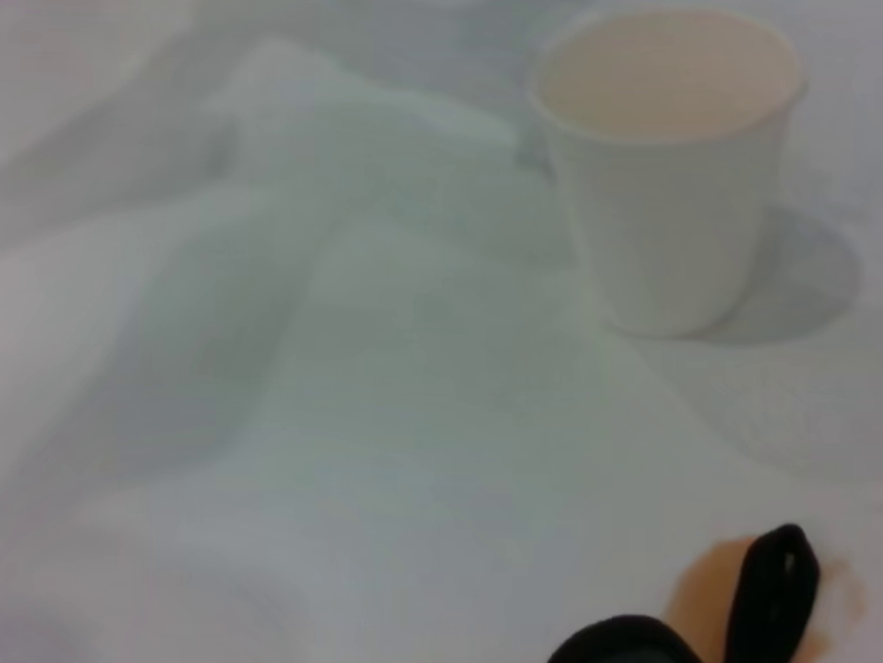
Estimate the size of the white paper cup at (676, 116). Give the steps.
Real span ≈ 9.6 cm
Opposite edges: (645, 12), (734, 305)
Span in pixels = √((734 - 645)² + (305 - 12)²) = 306 px
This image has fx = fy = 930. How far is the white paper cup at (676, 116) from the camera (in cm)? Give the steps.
Depth = focal length × real span / span in pixels = 930 × 9.6 / 306 = 29.2 cm
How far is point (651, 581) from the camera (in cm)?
24.8
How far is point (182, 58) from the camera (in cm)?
51.1
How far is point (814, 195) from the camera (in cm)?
34.0
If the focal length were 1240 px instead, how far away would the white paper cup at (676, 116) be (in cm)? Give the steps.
Depth = focal length × real span / span in pixels = 1240 × 9.6 / 306 = 38.9 cm
